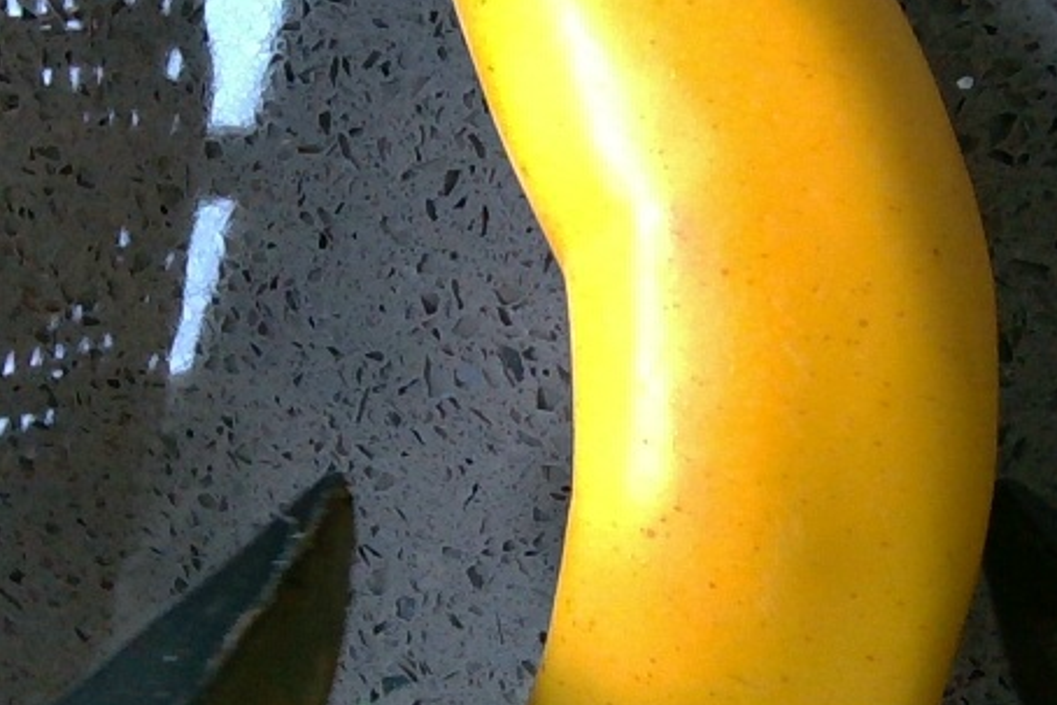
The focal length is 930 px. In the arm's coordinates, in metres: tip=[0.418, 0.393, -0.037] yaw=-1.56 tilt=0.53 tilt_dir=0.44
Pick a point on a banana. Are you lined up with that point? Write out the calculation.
Banana: pixel (725, 129)
Going straight down, the gripper lands at: (667, 505)
Gap right in the picture ≈ 0.007 m
Gap up in the picture ≈ 0.037 m
Picture right, in the arm's axes = (cos(yaw), sin(yaw)) = (cos(-1.56), sin(-1.56)) = (0.011, -1.000)
Picture up, in the arm's axes = (-sin(yaw), cos(yaw)) = (1.000, 0.011)
Move = gap right * picture right + gap up * picture up = 0.007 * (0.011, -1.000) + 0.037 * (1.000, 0.011) = (0.037, -0.007) m
New position = tip + move = (0.418, 0.393) + (0.037, -0.007) = (0.455, 0.386) m
Length of the move = sqrt(0.037^2 + (-0.007)^2) = 0.038 m
Lined up (within 0.02 m)? 0.038 >= 0.02, so no
